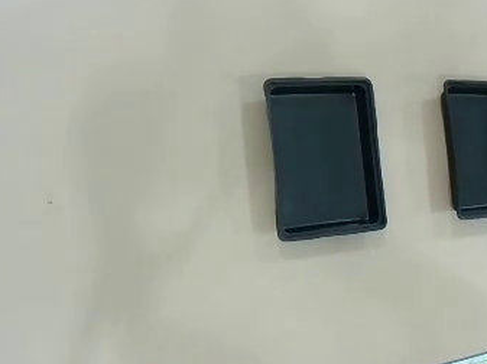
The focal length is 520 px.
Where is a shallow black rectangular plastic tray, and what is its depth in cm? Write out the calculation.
Position in the image: (321, 117)
Endpoints: (318, 79), (332, 234)
Apparent size = sqrt((332 - 318)**2 + (234 - 79)**2) = 156 px
Real size ~ 18.8 cm
Distance from the camera = focal length * real size / apparent size = 520 * 18.8 / 156 = 62.7 cm
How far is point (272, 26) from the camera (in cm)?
61.7
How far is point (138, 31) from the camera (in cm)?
56.3
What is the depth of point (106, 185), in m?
0.56
